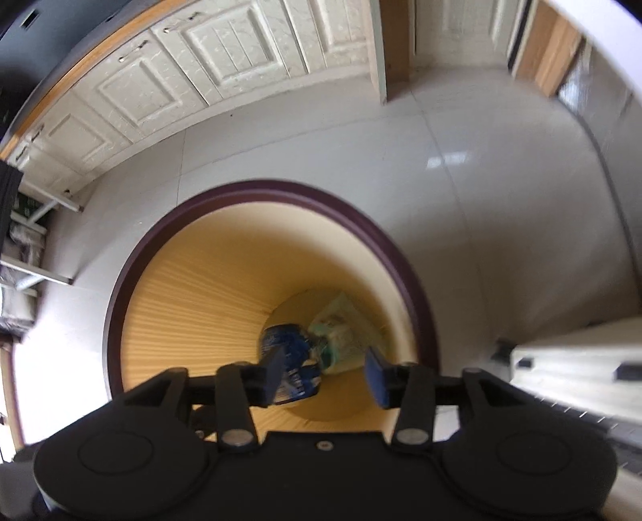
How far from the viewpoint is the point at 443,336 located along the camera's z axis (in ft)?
2.011

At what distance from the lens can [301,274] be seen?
352 mm

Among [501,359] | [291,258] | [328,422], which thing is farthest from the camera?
[501,359]

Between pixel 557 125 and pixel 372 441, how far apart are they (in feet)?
3.554

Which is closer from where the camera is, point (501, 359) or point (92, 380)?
point (501, 359)

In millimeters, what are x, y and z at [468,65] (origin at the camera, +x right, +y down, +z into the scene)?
(487, -734, 748)

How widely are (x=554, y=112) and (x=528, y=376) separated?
867 mm

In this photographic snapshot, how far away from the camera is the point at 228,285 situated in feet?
0.995

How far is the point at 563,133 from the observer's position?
2.109 feet

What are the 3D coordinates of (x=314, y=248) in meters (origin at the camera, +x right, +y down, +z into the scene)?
(-0.011, -0.028, 0.271)

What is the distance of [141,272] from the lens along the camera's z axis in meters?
0.206

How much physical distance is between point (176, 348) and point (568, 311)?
0.803m

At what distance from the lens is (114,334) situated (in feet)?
0.638

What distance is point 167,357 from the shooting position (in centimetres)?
24.5

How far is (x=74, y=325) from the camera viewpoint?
84.3 cm

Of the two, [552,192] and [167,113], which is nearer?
[552,192]

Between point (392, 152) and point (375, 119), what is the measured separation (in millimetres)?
129

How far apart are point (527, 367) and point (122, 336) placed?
0.579 m

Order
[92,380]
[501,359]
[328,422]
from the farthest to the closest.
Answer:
[92,380]
[501,359]
[328,422]

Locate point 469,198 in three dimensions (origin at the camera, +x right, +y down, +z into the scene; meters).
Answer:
(0.353, -0.200, 0.665)

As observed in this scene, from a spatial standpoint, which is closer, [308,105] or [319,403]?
[319,403]

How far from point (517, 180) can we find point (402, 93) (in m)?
0.426

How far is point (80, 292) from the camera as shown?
0.865 metres
